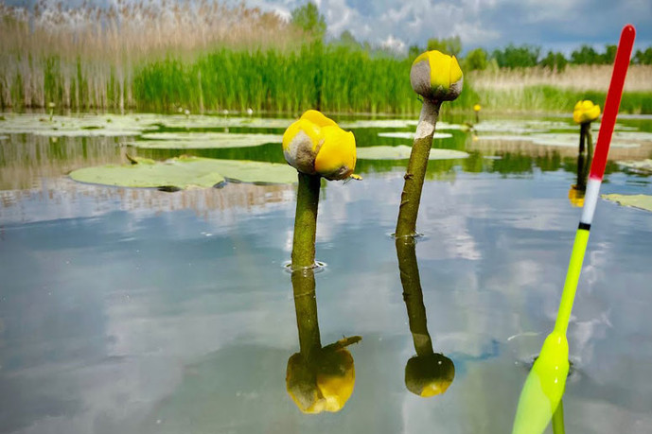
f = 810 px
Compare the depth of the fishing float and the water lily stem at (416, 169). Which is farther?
The water lily stem.
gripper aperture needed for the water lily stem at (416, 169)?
11 mm.
